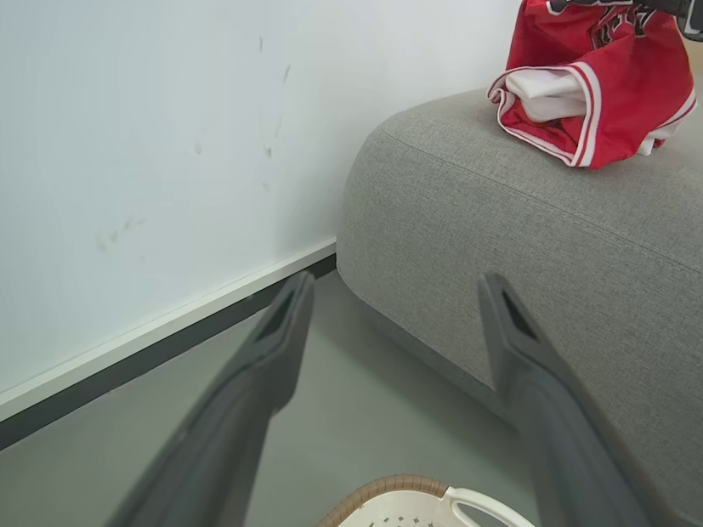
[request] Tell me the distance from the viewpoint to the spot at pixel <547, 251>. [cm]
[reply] 35.0 centimeters
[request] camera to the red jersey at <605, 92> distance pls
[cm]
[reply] 34.3 centimeters
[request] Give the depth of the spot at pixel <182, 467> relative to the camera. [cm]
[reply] 6.2 centimeters
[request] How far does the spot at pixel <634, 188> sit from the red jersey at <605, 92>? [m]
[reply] 0.091 meters
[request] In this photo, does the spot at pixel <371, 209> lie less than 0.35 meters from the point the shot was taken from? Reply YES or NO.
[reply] NO
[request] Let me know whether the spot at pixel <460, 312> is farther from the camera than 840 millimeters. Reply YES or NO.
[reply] NO
